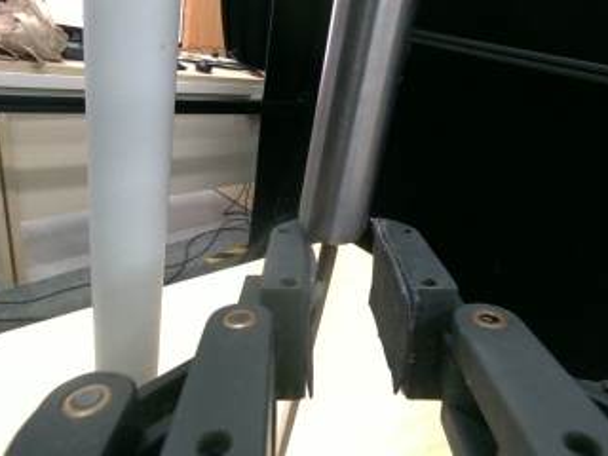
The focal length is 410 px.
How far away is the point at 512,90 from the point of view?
43.75 inches

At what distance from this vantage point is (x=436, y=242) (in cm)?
136.7

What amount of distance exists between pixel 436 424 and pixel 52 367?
0.372 meters

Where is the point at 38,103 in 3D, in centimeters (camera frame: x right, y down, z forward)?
(-54.3, -25.5, 83.6)

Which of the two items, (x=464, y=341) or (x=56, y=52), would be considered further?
(x=56, y=52)

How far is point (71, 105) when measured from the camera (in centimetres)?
88.4

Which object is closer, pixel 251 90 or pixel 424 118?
pixel 424 118

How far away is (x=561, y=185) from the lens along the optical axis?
3.561ft

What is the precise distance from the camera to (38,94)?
850 mm

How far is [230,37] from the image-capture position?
2.059m

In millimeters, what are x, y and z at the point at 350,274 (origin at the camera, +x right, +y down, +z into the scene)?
(71, 71, 632)

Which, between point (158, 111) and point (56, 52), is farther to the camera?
point (56, 52)

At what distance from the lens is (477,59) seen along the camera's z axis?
3.768 feet

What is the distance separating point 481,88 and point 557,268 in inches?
21.54

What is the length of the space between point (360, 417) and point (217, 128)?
1464 mm

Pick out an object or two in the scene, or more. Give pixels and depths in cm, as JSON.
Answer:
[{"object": "pole", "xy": [130, 171], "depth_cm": 9.6}]

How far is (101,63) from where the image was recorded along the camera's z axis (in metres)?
0.085

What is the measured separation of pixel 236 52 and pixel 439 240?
1.393m
